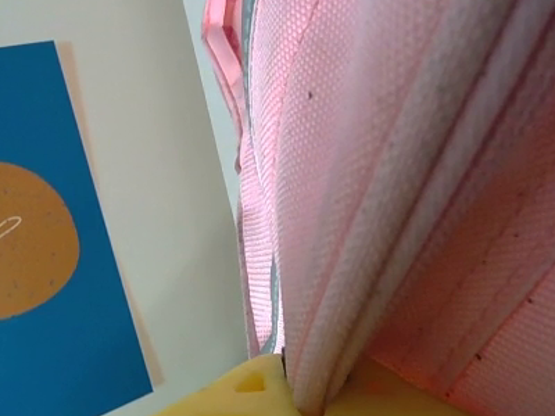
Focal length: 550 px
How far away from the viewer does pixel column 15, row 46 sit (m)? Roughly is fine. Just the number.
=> 0.56
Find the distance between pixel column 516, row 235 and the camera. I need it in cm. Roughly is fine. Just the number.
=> 6
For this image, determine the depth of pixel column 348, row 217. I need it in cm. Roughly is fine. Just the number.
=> 7
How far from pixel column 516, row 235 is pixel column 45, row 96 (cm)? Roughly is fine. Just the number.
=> 59
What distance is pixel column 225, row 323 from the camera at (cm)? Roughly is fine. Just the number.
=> 69
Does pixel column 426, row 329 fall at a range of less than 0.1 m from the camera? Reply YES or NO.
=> YES.
